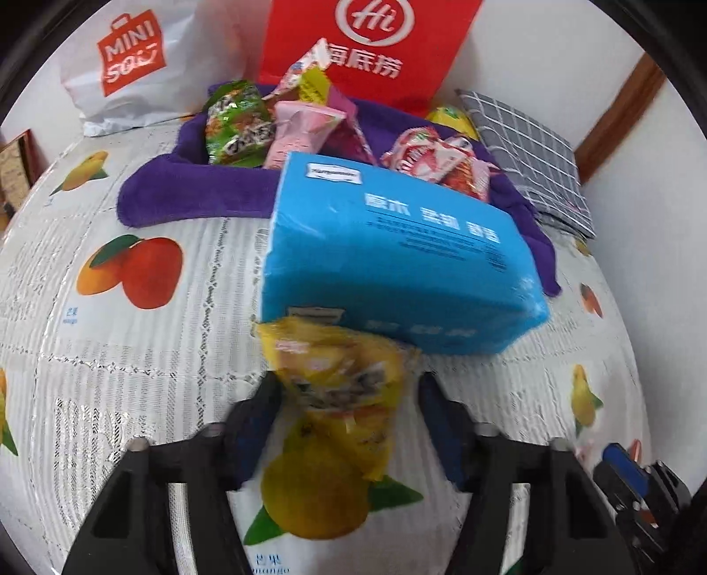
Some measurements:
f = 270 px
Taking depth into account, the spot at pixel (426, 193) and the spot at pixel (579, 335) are 24.3 cm apart.
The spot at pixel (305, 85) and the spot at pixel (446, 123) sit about 24.7 cm from each other.
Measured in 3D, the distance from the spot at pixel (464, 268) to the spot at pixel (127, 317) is 17.4 cm.
